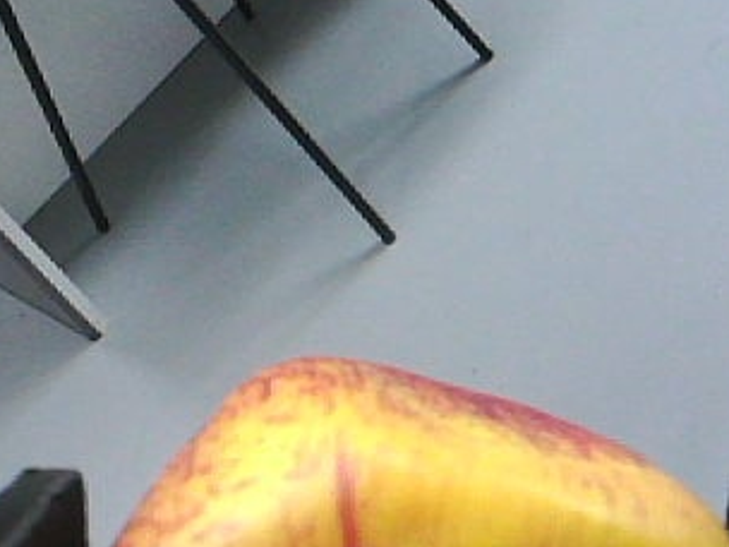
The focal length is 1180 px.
What depth does the camera see the spot at pixel (507, 310) at, in centimetres? No need to be exact. Write numbers in words. Answer: one hundred forty-five centimetres
distance from camera to the spot at pixel (135, 221), in centimetres? No need to be exact. Write numbers in words. Answer: one hundred eighty-three centimetres
Camera-wise, the spot at pixel (703, 104) or the spot at pixel (651, 469), which is closer? Answer: the spot at pixel (651, 469)
Estimate depth: the spot at pixel (73, 154). (in centimetres) No need to be exact. Write numbers in words. Answer: one hundred seventy-six centimetres
